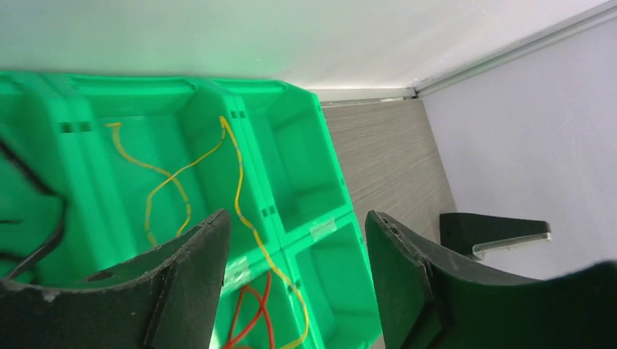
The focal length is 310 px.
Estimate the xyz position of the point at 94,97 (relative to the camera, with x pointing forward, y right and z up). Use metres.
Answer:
(0.232, -0.159, 0.058)

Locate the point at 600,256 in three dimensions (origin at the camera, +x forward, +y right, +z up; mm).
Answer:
(705, 662, -184)

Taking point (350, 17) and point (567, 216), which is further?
point (567, 216)

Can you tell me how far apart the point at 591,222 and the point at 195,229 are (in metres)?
0.904

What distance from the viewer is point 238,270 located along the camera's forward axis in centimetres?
23.9

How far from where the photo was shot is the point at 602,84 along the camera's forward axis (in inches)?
25.35

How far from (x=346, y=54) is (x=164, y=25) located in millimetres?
241

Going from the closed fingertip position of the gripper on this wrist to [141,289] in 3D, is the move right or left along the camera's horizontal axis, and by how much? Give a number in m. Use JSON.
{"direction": "left", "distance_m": 0.031}

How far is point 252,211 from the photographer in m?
0.273

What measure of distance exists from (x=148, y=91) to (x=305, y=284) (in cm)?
27.6

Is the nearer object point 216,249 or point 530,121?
point 216,249

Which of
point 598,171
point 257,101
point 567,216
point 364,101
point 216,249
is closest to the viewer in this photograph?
point 216,249

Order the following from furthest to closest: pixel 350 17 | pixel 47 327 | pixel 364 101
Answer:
pixel 364 101, pixel 350 17, pixel 47 327

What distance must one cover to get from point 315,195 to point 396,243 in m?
0.285

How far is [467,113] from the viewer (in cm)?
81.1

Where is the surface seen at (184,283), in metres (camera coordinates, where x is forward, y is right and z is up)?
(0.087, -0.034, -0.030)

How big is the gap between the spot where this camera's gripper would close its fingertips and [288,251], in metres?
0.142

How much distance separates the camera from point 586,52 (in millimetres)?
648

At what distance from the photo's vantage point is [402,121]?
2.316 ft

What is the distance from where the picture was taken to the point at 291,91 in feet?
1.228

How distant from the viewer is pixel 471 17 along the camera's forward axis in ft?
1.374

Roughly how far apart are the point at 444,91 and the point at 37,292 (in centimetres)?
91.7

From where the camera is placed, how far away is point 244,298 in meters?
0.310

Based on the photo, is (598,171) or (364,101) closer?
(364,101)

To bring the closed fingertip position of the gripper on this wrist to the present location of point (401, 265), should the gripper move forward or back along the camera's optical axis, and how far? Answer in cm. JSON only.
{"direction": "back", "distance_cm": 5.4}

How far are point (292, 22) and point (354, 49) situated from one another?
0.142 metres

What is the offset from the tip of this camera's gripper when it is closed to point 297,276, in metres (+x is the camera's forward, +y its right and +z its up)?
(0.133, -0.007, -0.073)
